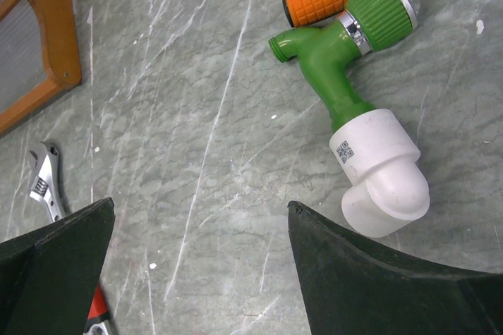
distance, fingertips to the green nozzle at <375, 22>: 145 mm
